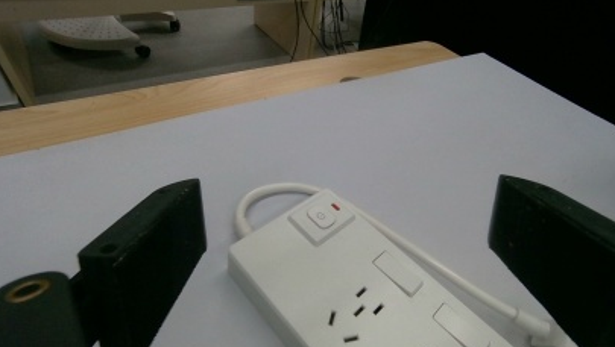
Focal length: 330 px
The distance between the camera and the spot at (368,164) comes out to 30 centimeters.
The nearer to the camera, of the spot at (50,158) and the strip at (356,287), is the strip at (356,287).
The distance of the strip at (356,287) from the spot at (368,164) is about 14 centimeters.
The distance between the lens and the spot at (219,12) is 203 centimeters.
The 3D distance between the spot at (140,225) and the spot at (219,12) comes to 226 centimeters.
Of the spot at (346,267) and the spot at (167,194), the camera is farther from the spot at (346,267).
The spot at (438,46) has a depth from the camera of 57 centimeters.
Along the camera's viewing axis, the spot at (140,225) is 7 centimeters out.
